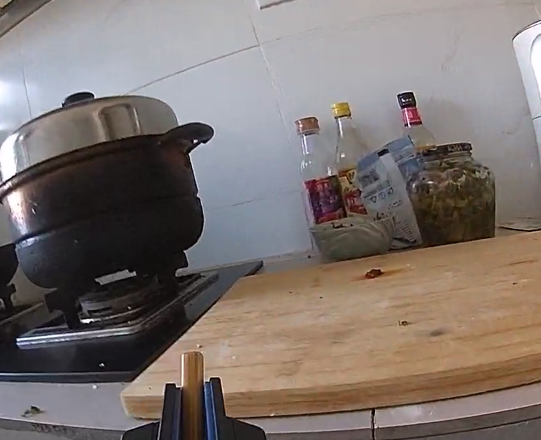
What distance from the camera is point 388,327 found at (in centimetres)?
25.7

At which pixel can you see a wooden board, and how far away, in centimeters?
(440, 317), 25.5 centimeters

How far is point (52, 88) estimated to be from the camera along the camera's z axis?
2.771 feet

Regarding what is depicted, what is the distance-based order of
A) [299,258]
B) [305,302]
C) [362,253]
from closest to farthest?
[305,302]
[362,253]
[299,258]

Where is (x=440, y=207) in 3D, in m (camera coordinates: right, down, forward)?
(0.220, -0.025, 0.485)

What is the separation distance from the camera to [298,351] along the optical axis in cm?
24.9

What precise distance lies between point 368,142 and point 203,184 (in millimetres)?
327

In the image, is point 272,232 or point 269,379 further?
point 272,232

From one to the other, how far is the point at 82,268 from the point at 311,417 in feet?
1.078

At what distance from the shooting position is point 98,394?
267 mm

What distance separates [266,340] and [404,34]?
0.641m

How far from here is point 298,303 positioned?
35.9cm

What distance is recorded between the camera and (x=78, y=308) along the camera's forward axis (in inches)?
18.98

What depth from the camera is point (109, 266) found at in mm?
429

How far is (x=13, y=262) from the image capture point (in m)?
0.668

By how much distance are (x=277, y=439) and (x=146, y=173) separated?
33.7 centimetres

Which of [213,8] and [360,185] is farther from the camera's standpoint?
[213,8]

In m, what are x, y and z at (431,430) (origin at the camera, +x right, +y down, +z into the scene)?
(0.087, 0.099, 0.171)
